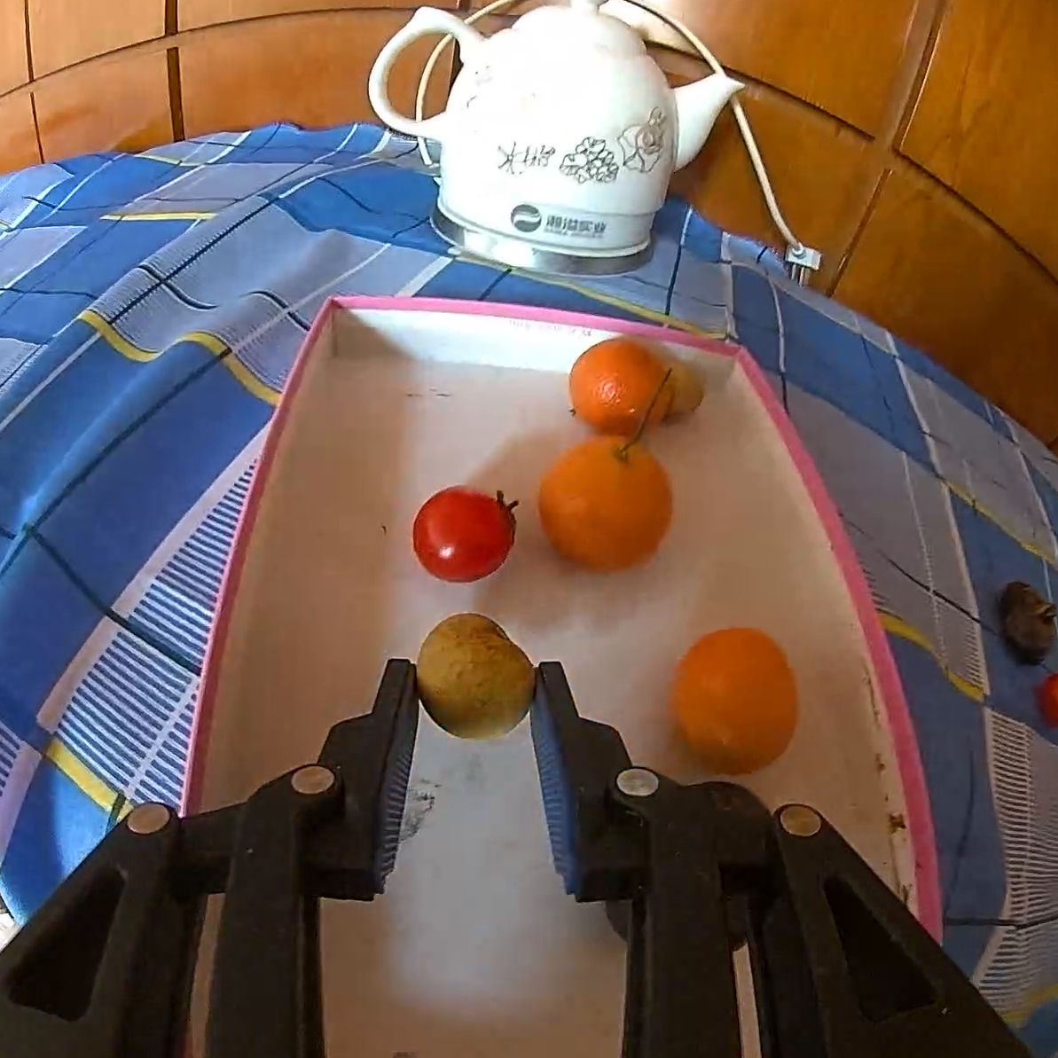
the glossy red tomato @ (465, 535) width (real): 2.8 centimetres
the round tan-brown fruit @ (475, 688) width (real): 2.7 centimetres
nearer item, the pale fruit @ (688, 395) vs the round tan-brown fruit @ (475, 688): The round tan-brown fruit
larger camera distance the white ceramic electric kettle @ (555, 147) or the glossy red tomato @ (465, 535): The white ceramic electric kettle
